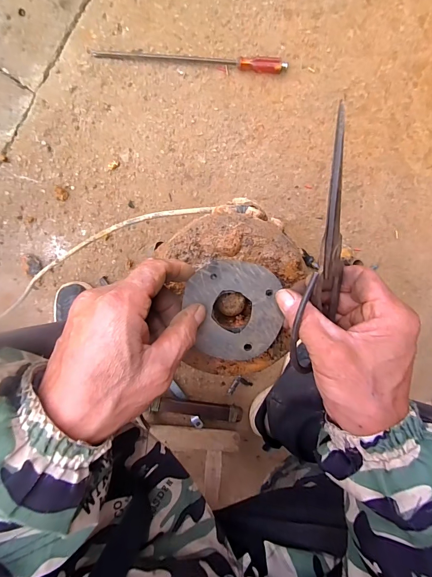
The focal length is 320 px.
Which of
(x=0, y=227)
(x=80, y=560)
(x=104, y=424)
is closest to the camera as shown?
(x=104, y=424)

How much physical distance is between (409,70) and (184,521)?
868mm

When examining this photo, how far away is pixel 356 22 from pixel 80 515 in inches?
33.58

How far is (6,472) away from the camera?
178 millimetres

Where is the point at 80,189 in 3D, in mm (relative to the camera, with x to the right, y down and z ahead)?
(-284, -211, 645)

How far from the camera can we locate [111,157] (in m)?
0.63

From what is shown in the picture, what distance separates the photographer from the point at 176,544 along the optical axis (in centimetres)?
38.4

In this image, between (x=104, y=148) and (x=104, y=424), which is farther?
(x=104, y=148)

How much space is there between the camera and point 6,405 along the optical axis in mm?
198

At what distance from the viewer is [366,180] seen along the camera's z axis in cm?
65.9

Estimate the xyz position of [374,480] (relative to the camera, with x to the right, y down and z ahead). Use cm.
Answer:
(9.9, 11.8, 20.7)

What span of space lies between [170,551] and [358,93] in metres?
0.81

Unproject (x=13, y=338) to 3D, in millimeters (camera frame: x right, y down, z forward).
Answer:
(-189, 44, 300)

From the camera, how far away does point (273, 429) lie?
0.66m

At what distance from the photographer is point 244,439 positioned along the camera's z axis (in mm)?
800

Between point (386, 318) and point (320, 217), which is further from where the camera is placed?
point (320, 217)

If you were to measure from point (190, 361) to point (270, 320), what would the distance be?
0.09m

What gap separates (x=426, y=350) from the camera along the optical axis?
2.661 feet

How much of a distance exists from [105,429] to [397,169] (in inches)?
28.89

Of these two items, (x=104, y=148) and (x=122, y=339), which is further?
(x=104, y=148)

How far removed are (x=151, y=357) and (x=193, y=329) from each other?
0.125 feet

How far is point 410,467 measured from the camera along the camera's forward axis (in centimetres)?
20.4

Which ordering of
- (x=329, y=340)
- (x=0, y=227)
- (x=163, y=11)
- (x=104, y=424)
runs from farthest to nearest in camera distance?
(x=0, y=227)
(x=163, y=11)
(x=329, y=340)
(x=104, y=424)
